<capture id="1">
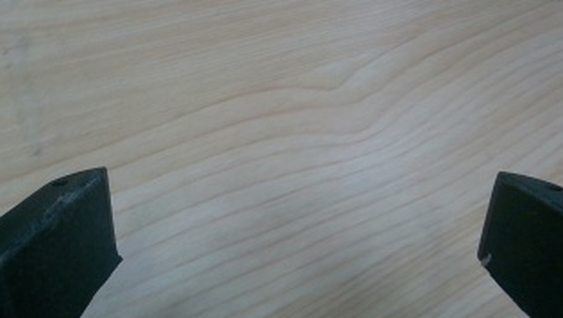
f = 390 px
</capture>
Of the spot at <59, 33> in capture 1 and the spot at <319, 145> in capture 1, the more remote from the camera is the spot at <59, 33> in capture 1.
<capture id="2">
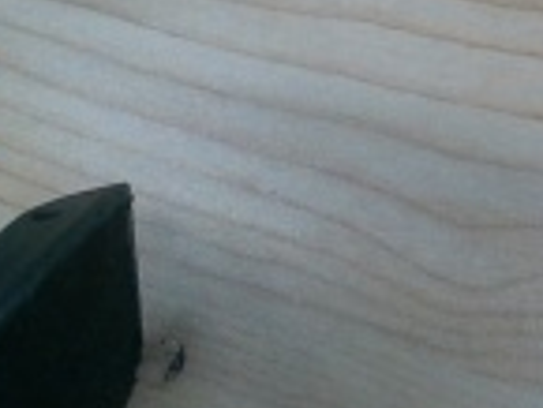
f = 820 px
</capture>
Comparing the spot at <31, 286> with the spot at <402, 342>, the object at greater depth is the spot at <402, 342>.
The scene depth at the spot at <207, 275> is 10.9 centimeters.
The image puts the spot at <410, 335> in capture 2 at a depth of 10.1 centimeters.
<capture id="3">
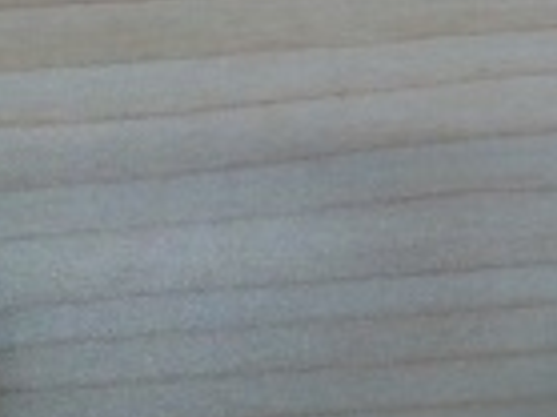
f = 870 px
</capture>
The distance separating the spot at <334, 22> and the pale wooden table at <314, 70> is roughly 0.9 centimeters.
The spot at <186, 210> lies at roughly 11.1 centimeters from the camera.
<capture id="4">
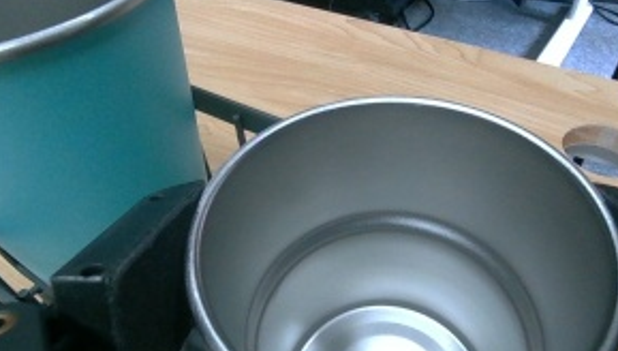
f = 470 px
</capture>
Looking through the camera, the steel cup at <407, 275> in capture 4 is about 12.7 centimeters away.
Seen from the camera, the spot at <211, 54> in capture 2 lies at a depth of 12.6 centimeters.
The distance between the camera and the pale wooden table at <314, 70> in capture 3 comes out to 12.2 centimeters.
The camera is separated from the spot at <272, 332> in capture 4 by 11.7 centimeters.
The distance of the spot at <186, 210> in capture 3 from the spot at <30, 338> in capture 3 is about 2.5 centimeters.
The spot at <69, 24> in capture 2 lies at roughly 13.2 centimeters from the camera.
